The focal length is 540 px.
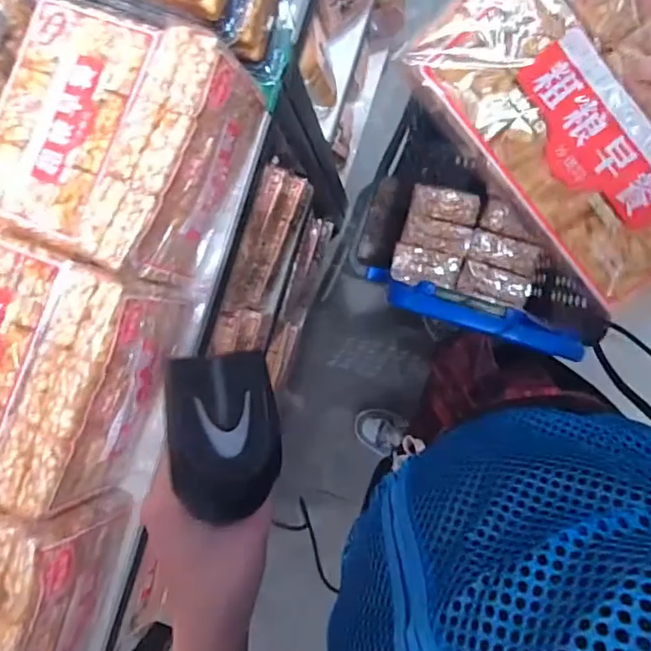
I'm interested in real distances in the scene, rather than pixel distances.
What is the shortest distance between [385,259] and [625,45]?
0.79m

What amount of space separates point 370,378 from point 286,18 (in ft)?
3.15

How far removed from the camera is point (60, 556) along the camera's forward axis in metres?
0.51

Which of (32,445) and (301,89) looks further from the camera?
(301,89)

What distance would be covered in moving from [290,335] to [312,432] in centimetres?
32.9

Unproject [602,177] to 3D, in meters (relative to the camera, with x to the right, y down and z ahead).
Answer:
(0.175, -0.094, 0.341)

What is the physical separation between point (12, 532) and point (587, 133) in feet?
1.84

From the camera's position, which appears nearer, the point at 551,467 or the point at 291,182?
the point at 551,467

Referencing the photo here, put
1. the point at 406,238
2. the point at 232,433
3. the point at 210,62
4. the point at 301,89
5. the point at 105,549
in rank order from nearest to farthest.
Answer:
the point at 232,433
the point at 210,62
the point at 105,549
the point at 301,89
the point at 406,238

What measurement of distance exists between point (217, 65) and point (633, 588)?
0.48 metres

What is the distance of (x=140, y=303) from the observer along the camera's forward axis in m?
0.52

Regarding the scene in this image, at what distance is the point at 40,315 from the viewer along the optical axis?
0.51 meters

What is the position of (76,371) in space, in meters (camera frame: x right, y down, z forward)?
(-0.227, 0.041, 0.493)

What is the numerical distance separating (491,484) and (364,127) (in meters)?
1.05

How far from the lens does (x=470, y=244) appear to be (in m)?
1.08

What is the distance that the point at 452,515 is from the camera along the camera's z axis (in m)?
0.36

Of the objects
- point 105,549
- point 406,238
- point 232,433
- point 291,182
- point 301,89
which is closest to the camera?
point 232,433

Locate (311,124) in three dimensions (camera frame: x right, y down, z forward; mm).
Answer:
(-22, -307, 806)

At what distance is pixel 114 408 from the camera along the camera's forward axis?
20.92 inches

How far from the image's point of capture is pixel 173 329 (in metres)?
0.60

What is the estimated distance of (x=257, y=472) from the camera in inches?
13.38

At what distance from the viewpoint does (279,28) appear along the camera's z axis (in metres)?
0.59

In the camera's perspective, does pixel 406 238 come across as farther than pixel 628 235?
Yes
